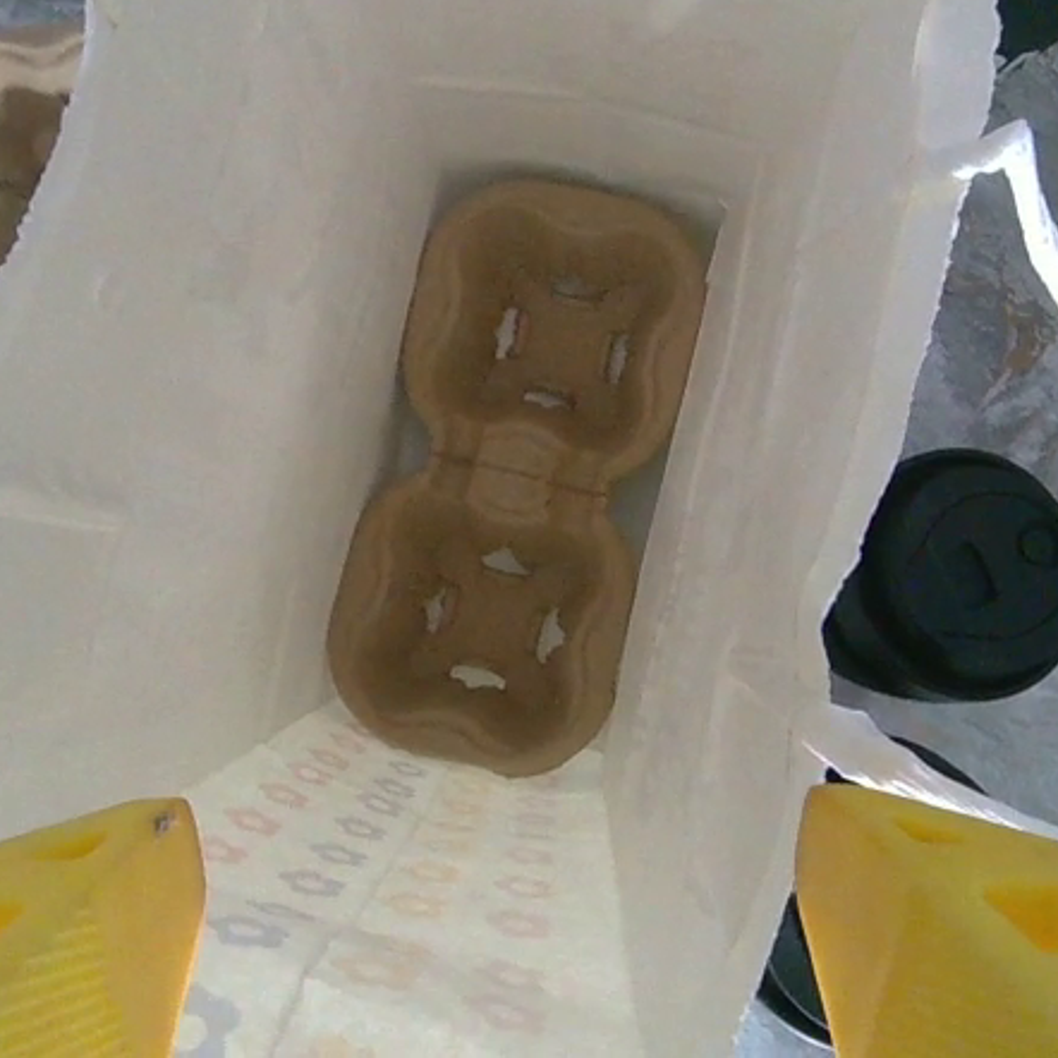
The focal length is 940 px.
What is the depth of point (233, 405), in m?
0.21
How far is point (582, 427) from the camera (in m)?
0.36
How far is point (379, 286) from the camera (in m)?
0.31
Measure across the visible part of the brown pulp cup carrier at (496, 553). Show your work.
True size ≈ 21.0 cm
Opposite edges: (450, 756), (580, 187)
Apparent size = √((580 - 450)² + (756 - 187)²) = 584 px
